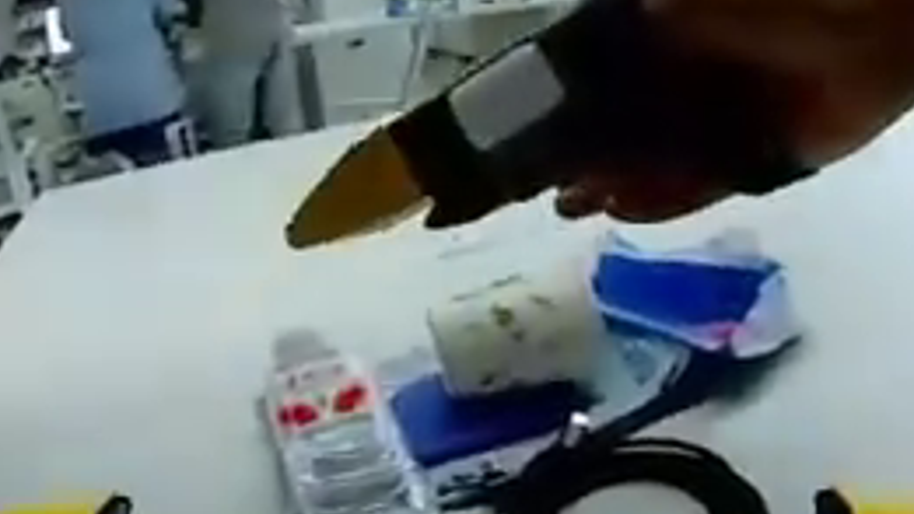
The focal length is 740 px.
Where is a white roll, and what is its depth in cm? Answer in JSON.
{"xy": [516, 333], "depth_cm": 36.8}
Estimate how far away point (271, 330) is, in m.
0.525
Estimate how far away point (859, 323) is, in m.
0.420
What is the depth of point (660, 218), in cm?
27.4
